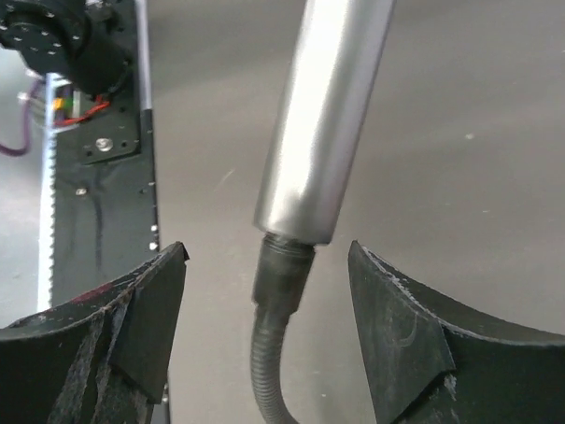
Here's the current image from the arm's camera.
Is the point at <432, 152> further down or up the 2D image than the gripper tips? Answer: up
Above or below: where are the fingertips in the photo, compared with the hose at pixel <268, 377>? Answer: above
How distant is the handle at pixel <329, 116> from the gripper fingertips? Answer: 5.9 centimetres
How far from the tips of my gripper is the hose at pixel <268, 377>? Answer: 5.3 centimetres
